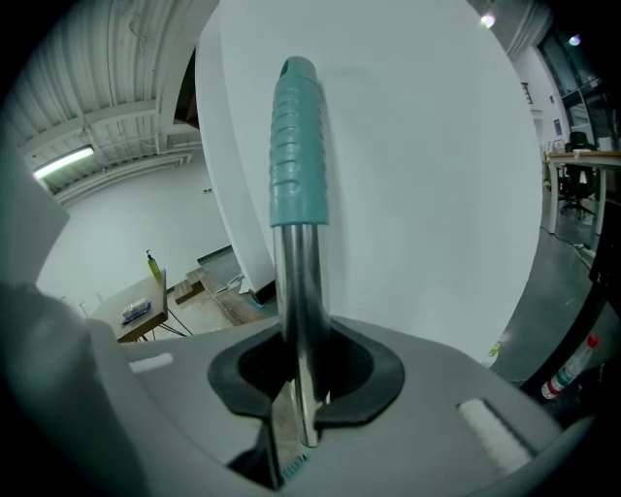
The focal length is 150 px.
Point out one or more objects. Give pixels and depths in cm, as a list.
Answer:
- shaft (300, 292): 6.9 cm
- teal ribbed handgrip (296, 165): 6.9 cm

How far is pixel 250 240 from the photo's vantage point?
3.068ft

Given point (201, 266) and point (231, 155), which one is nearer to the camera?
point (231, 155)

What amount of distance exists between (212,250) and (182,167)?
2028 mm

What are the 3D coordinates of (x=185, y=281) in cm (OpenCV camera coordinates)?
(-240.7, 78.0, 226.8)

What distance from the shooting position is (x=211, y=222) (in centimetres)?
300.5

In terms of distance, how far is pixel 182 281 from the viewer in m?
2.31

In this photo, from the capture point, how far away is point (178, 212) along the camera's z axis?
8.049ft

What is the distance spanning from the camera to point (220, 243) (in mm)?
3180

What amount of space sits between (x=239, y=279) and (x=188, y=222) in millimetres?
2360

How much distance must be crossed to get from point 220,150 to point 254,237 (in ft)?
1.98

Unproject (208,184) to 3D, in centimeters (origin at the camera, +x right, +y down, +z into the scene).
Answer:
(-239.8, -131.9, 289.1)

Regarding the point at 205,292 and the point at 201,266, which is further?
the point at 201,266

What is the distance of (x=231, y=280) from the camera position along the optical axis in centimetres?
149.2

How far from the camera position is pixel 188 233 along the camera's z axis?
263.6 cm

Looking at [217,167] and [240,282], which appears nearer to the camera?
[217,167]

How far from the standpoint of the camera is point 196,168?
2.64 m

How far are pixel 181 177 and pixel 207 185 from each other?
0.61m
